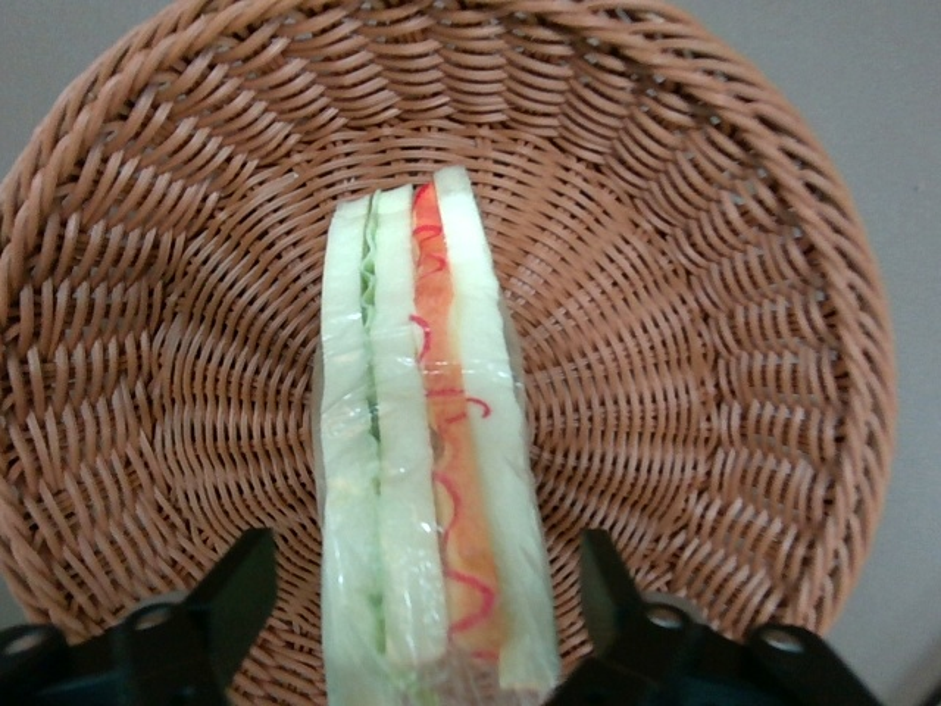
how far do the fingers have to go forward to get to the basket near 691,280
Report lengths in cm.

5.9cm in the pointing direction.

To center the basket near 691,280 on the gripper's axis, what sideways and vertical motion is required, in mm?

Move 93mm right and 73mm up.

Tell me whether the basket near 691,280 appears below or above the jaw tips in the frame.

In the frame, the basket near 691,280 is above the jaw tips.

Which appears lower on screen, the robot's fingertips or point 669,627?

Point 669,627 is lower in the frame.

